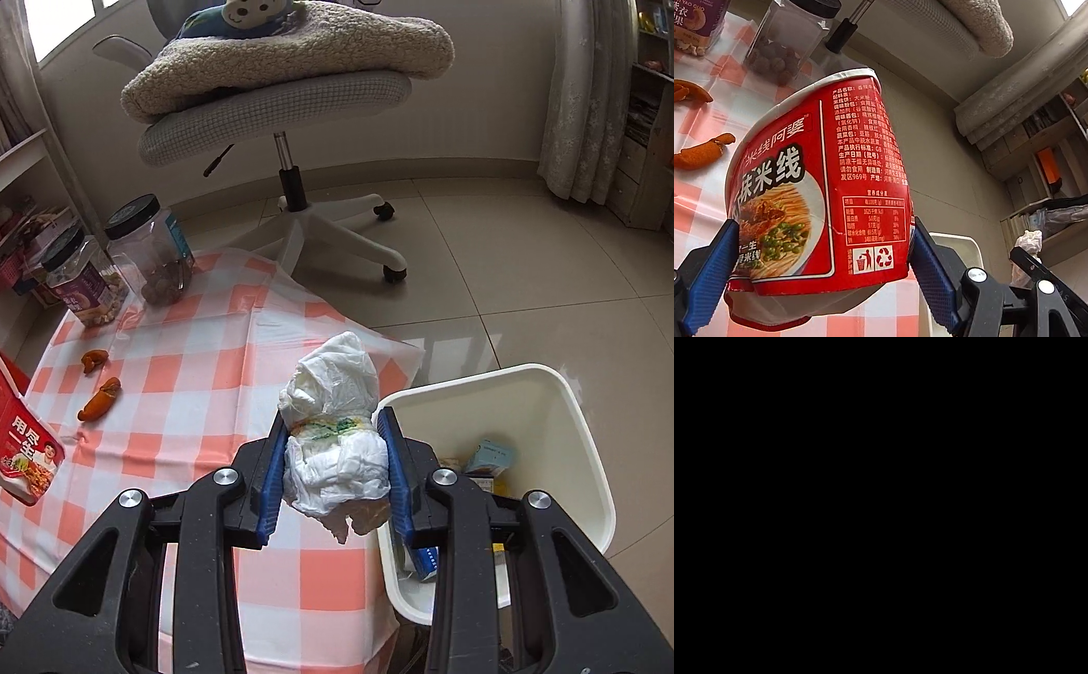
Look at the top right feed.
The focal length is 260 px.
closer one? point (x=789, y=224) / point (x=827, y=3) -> point (x=789, y=224)
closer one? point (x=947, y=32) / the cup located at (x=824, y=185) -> the cup located at (x=824, y=185)
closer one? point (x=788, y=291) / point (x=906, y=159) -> point (x=788, y=291)
